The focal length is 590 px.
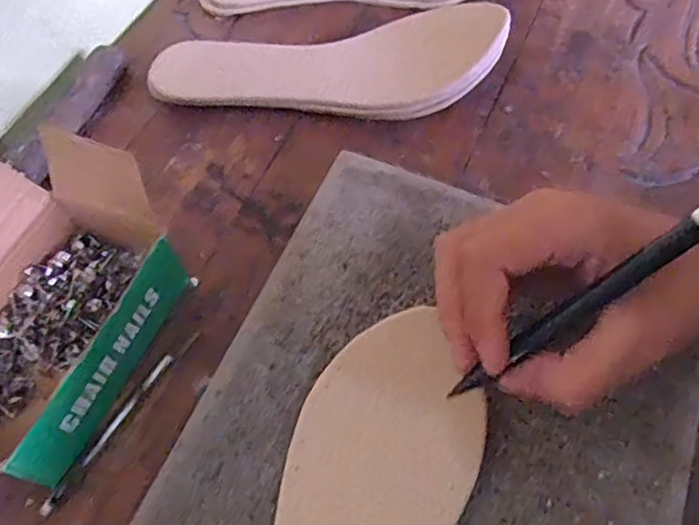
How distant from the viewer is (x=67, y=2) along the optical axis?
403 mm

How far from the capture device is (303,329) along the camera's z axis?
307 mm

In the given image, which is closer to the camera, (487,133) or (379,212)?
(379,212)

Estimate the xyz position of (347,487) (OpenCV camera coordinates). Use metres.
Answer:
(-0.001, 0.097, 0.263)

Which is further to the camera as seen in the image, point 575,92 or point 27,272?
point 575,92

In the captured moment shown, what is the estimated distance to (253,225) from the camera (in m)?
0.356

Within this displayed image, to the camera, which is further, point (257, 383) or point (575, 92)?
point (575, 92)

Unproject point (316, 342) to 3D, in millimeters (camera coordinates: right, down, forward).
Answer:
(-16, 40, 302)

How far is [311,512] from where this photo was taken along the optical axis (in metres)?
0.260

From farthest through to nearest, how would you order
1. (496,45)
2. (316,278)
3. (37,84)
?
(37,84), (496,45), (316,278)

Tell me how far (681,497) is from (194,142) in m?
0.332

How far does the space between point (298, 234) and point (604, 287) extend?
0.562 ft

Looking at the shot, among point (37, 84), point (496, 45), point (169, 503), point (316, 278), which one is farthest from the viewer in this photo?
point (37, 84)

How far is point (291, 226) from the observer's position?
35.5 centimetres

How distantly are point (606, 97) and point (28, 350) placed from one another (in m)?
0.372

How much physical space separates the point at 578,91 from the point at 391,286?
0.198 m

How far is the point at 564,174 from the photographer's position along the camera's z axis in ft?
1.175

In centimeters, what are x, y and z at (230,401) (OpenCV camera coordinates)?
(-5.6, 6.6, 29.1)

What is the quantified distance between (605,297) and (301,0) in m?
0.340

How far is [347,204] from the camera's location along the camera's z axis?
0.339 m

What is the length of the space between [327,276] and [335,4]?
23.7cm

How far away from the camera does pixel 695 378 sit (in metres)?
0.270

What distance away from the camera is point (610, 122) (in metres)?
0.369
